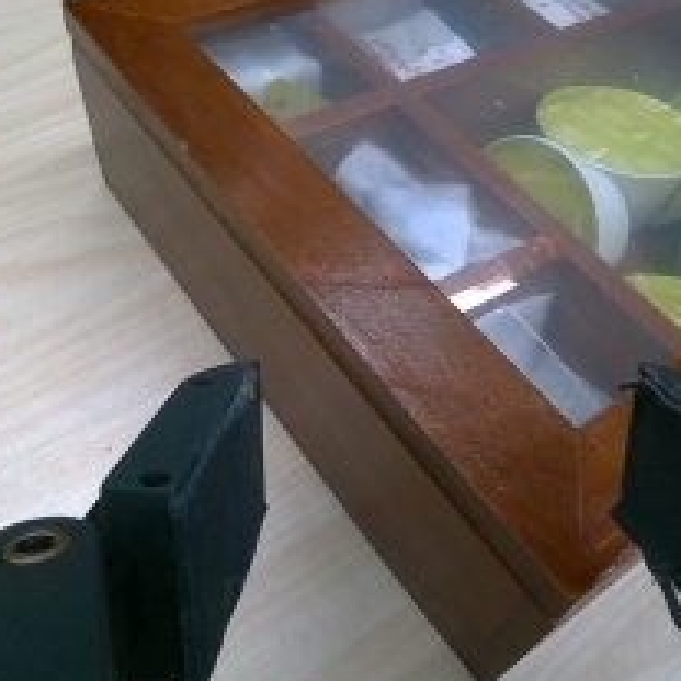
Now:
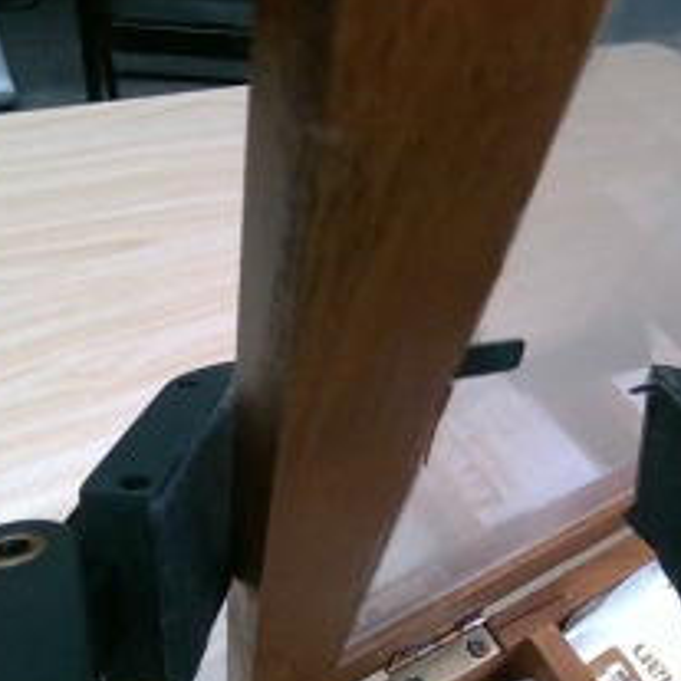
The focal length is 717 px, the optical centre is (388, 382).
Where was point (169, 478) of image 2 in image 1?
on the gripper
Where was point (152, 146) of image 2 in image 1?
out of view
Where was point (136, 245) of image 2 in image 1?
out of view
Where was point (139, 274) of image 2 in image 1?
out of view
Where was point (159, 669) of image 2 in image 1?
on the gripper
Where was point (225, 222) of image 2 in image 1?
out of view
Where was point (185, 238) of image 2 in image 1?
out of view
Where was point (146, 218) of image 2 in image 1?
out of view
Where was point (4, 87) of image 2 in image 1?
out of view
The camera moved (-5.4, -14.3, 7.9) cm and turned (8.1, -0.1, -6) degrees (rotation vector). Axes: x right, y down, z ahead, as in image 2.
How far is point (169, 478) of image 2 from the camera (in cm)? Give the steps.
In image 1: it moves with the camera, so can't triangulate
Estimated depth ≈ 7.0 cm
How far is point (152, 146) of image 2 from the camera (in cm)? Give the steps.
In image 1: out of view, so can't triangulate
Estimated depth ≈ 34.0 cm
